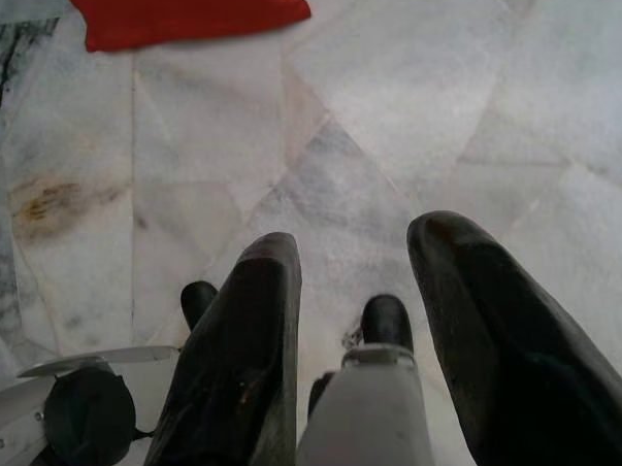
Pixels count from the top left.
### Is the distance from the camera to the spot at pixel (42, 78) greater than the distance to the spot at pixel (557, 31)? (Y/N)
Y

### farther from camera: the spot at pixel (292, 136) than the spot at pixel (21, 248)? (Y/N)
N

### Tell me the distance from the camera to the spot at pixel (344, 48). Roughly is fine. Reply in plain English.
The depth is 64 cm.

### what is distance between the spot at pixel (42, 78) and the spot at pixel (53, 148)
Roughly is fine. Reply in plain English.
Roughly 13 cm.

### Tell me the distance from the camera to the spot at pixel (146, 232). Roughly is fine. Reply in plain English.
The spot at pixel (146, 232) sits about 71 cm away.

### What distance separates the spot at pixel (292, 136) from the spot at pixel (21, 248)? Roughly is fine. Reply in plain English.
About 55 cm apart.

